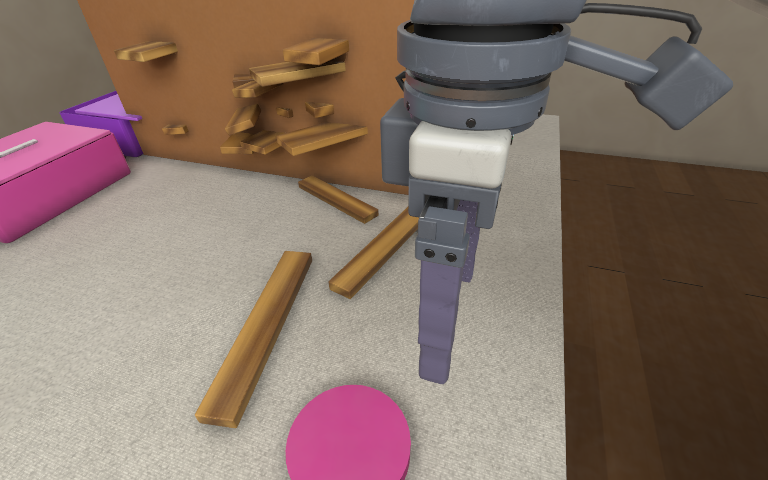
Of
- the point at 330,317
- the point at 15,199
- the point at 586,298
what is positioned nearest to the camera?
the point at 330,317

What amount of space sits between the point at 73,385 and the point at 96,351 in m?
0.049

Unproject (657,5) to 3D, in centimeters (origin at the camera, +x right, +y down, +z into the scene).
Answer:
(137.4, -117.8, 198.8)

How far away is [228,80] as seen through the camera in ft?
2.539

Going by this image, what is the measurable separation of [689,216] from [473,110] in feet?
7.578

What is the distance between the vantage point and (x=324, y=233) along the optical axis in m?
0.703

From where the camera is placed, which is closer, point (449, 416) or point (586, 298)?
point (449, 416)

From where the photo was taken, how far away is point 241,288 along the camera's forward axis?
59.9 cm

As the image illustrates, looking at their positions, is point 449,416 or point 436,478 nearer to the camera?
point 436,478

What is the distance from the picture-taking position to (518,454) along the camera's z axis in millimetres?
399

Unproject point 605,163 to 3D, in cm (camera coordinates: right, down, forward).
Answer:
(134.1, -46.3, 239.5)

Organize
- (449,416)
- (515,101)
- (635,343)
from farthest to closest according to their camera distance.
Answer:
(635,343), (449,416), (515,101)

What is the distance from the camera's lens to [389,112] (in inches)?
7.50

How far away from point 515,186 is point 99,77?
3003mm

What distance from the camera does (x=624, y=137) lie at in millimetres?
2394

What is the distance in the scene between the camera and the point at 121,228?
0.733m

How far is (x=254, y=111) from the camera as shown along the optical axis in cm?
75.1

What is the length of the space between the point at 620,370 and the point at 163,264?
1.347 metres

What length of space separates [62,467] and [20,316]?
0.282 m

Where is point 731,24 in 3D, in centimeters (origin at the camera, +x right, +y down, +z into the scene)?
(170.4, -105.7, 194.0)

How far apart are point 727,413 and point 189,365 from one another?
4.783 feet

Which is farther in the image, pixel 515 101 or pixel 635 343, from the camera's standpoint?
pixel 635 343

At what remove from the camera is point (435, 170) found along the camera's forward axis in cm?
16.4
